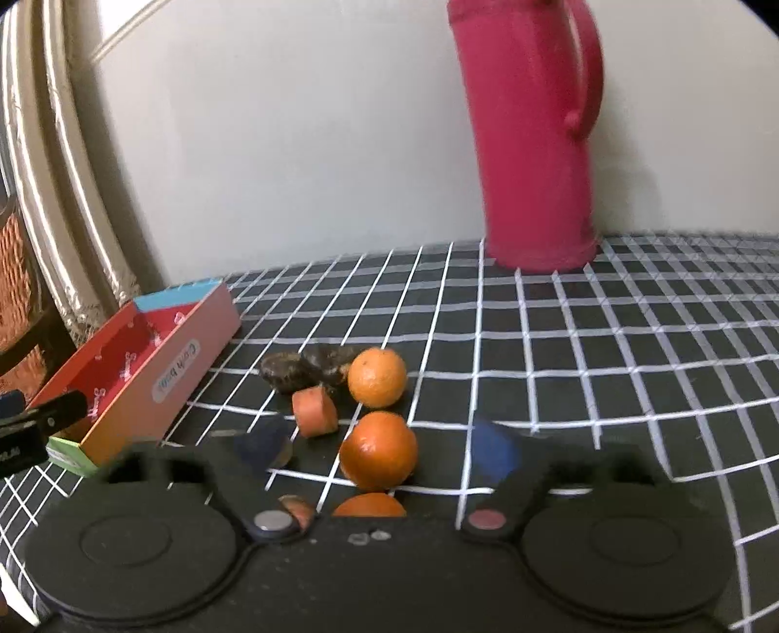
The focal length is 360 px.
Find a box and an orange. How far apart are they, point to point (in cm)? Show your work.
Box: pixel (155, 352), depth ≈ 25.2 cm
Orange: pixel (377, 456), depth ≈ 16.7 cm
Offset in the image plane ≈ 18.6 cm
Depth offset = 25.2 - 16.7 = 8.5 cm
Straight-line distance = sqrt(offset in the image plane^2 + depth offset^2) = sqrt(18.6^2 + 8.5^2) = 20.5 cm
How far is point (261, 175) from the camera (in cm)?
48.8
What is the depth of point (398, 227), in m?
0.485
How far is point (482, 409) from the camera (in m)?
0.215
